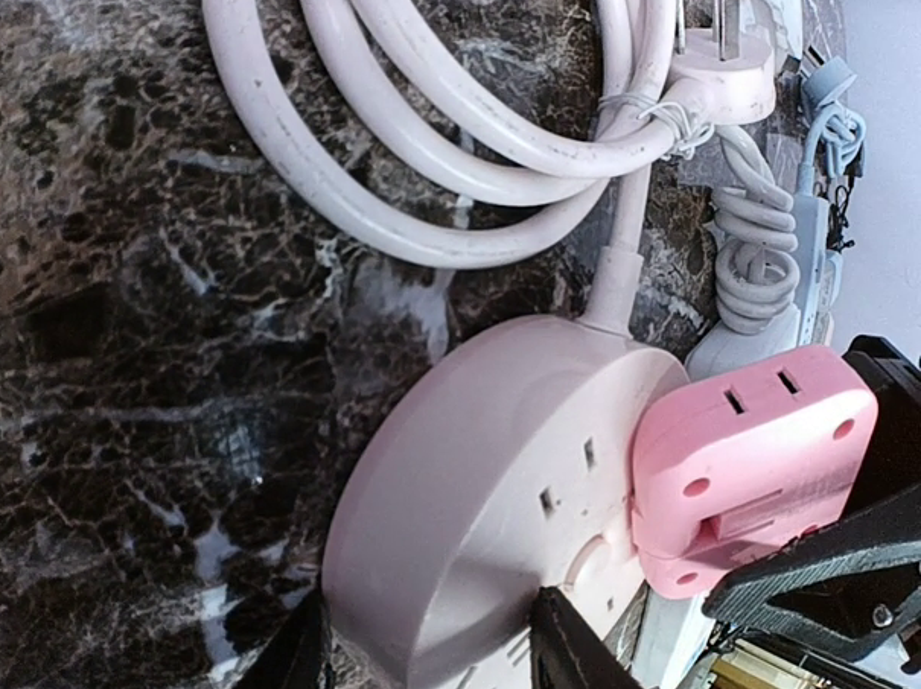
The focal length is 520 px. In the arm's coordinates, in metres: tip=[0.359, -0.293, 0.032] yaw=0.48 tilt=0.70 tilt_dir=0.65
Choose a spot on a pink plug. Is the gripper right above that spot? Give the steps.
Pink plug: pixel (749, 454)
Where the gripper would land: (432, 614)
Offset right in the image ≈ 0.057 m
Offset up in the image ≈ 0.027 m
Image right, in the arm's axes = (cos(yaw), sin(yaw)) = (cos(0.48), sin(0.48)) = (0.887, 0.462)
Image up, in the arm's axes = (-sin(yaw), cos(yaw)) = (-0.462, 0.887)
Move = offset right × image right + offset up × image up = 0.057 × (0.887, 0.462) + 0.027 × (-0.462, 0.887) = (0.038, 0.050) m
Goal = tip + move = (0.359, -0.293) + (0.038, 0.050) = (0.397, -0.243) m
Distance to move = √(0.038² + 0.050²) = 0.063 m
Lined up (within 0.02 m)? 0.063 ≥ 0.02, so no
